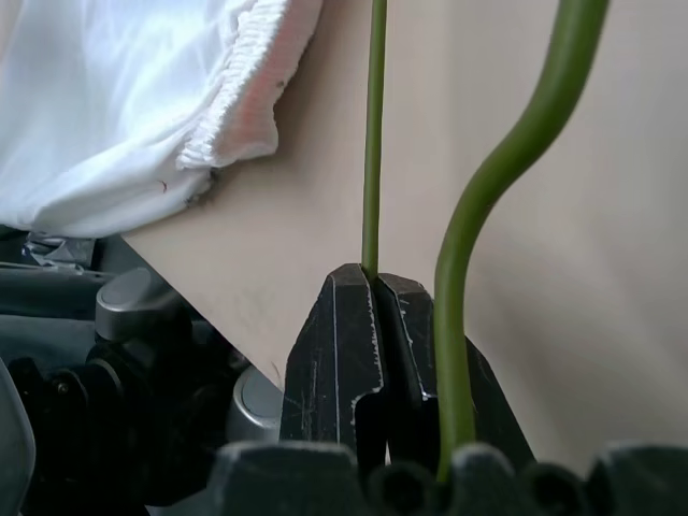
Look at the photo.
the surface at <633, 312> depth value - 10.4cm
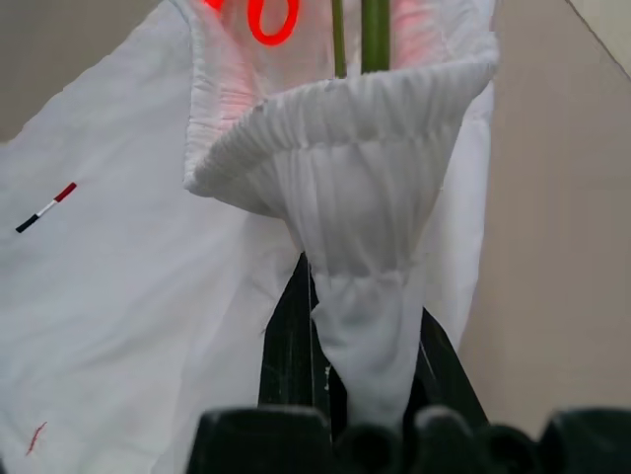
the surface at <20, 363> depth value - 18.5cm
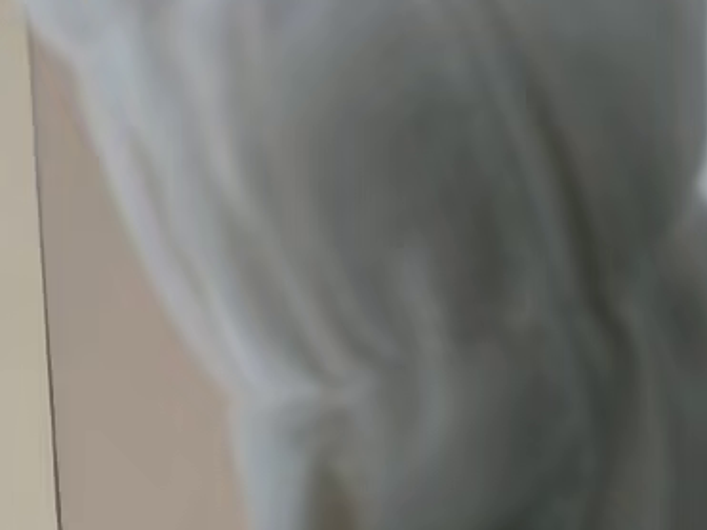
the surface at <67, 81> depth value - 31.5cm
